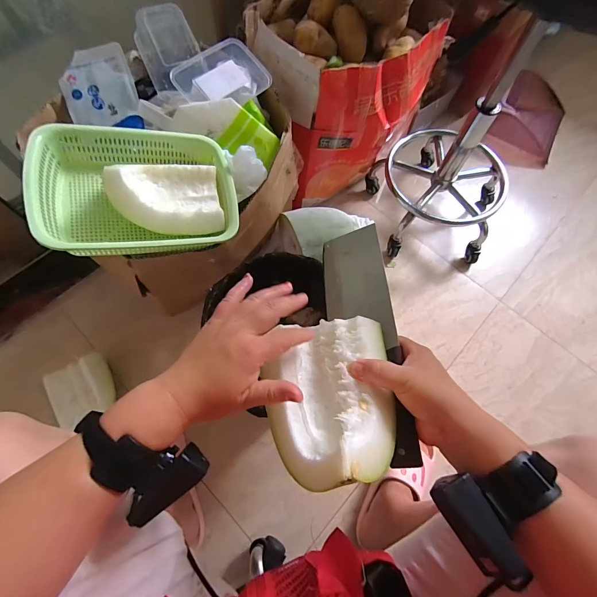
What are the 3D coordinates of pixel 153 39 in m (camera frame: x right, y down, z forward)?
(-0.273, -0.487, 0.603)

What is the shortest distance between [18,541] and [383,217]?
93.0 centimetres

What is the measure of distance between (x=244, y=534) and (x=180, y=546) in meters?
0.31

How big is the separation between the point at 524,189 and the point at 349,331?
3.068 ft

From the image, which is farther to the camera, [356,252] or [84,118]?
[84,118]

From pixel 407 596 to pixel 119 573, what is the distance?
282 mm

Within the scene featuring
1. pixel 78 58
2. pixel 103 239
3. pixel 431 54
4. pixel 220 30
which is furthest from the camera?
pixel 220 30

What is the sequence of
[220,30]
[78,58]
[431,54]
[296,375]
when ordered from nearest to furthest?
[296,375] → [78,58] → [431,54] → [220,30]

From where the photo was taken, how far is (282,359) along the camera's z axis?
1.153ft

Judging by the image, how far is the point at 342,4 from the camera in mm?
683

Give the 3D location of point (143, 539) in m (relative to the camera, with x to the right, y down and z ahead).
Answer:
(-0.158, 0.246, 0.327)

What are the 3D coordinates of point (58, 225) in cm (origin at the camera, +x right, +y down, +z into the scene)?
(-36.2, -11.0, 48.4)

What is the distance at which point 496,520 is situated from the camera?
24.9 centimetres

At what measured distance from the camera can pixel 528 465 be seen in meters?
0.26

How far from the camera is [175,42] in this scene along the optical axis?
0.63 meters

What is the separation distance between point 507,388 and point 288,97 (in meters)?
0.82

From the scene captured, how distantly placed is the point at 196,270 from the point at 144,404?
47.7 cm

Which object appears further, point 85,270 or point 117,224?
point 85,270

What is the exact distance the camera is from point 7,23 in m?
1.18

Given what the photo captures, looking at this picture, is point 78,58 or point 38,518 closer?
point 38,518

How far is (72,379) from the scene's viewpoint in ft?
2.23

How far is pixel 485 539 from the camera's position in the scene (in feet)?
0.80

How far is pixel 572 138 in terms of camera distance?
1.15 m
